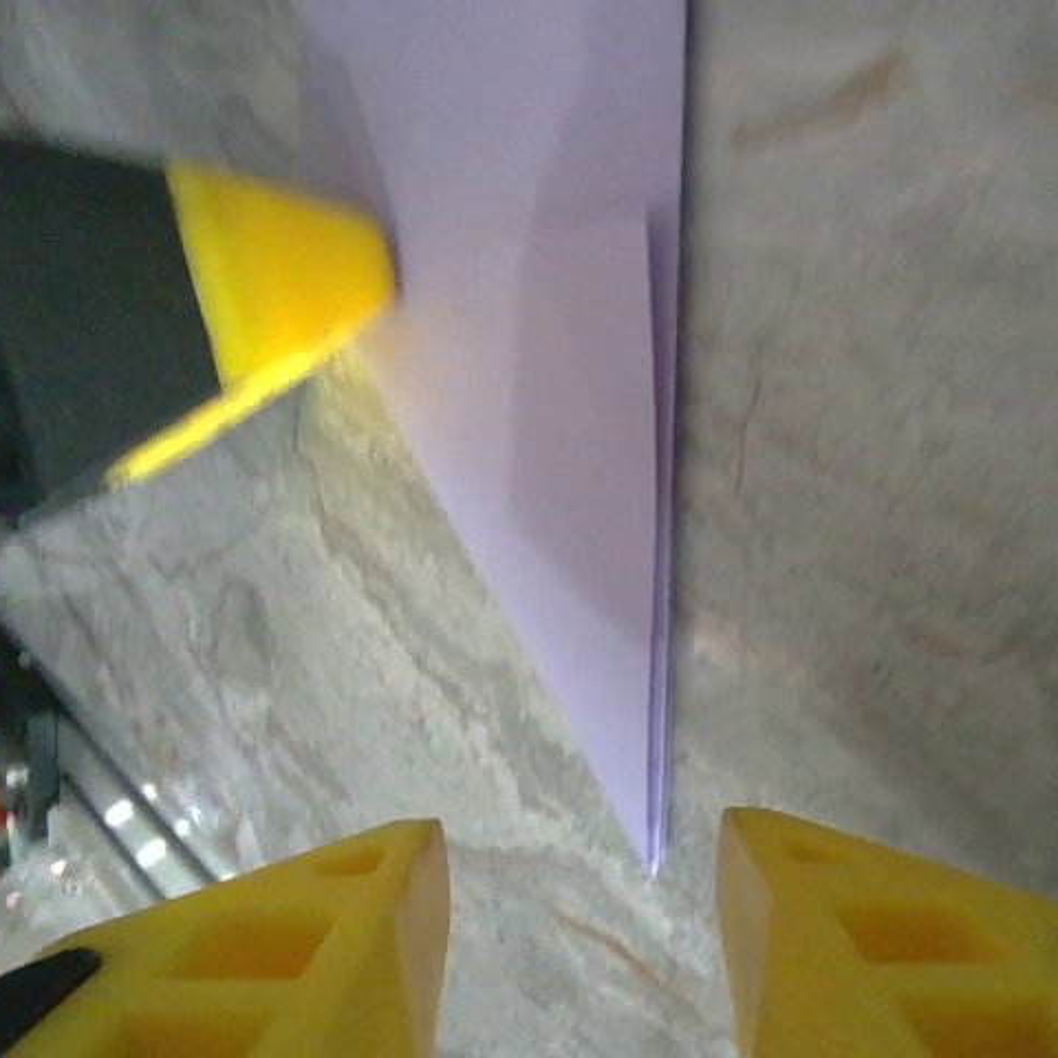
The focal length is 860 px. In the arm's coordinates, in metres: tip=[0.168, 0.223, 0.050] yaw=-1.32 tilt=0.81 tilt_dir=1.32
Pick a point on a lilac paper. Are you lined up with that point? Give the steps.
Lilac paper: pixel (510, 133)
Spot straight below the gripper: (762, 762)
Offset right in the image ≈ -0.043 m
Offset up in the image ≈ 0.096 m
Image right, in the arm's axes = (cos(yaw), sin(yaw)) = (cos(-1.32), sin(-1.32)) = (0.248, -0.969)
Image up, in the arm's axes = (-sin(yaw), cos(yaw)) = (0.969, 0.248)
Move = offset right * image right + offset up * image up = -0.043 * (0.248, -0.969) + 0.096 * (0.969, 0.248) = (0.082, 0.065) m
Target = tip + move = (0.168, 0.223) + (0.082, 0.065) = (0.250, 0.288) m
Length of the move = sqrt(0.082^2 + 0.065^2) = 0.105 m
Lined up (within 0.02 m)? 0.105 >= 0.02, so no
